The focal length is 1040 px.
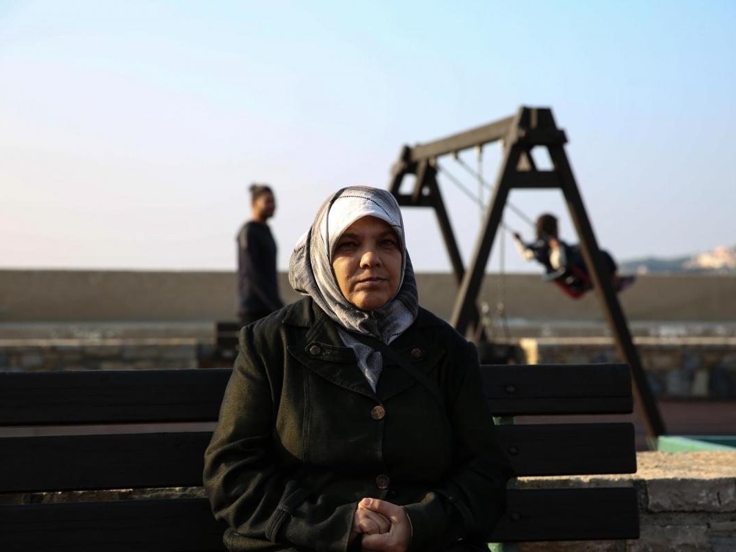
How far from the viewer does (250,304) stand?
7.50 meters

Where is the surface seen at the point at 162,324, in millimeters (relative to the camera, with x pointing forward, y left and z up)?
(16475, 3258, -771)

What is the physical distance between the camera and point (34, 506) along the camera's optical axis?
2.65 m

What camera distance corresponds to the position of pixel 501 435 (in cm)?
287

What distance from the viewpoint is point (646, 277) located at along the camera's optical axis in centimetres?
1833

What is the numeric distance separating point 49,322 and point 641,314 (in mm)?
10025

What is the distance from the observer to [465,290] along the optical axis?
7.21 meters

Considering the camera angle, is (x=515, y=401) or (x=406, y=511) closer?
(x=406, y=511)

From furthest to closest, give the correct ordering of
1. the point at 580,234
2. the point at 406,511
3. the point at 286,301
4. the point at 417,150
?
the point at 286,301 → the point at 417,150 → the point at 580,234 → the point at 406,511

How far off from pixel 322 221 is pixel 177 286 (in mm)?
14953

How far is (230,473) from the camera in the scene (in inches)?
92.1

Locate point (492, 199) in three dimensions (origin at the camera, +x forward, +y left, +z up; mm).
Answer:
(6836, -825, 508)

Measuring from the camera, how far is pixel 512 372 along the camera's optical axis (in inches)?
114

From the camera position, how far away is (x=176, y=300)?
1707 cm

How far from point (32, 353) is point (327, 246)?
8.75 metres

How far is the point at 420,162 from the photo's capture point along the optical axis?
833 centimetres

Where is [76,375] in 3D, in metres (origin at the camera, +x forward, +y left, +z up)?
(2.68, 0.75, -0.26)

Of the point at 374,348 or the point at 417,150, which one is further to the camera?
the point at 417,150

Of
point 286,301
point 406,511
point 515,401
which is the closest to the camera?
point 406,511

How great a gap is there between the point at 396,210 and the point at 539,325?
513 inches

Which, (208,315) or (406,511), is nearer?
(406,511)

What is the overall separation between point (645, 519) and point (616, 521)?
0.32 metres

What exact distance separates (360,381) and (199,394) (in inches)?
22.2
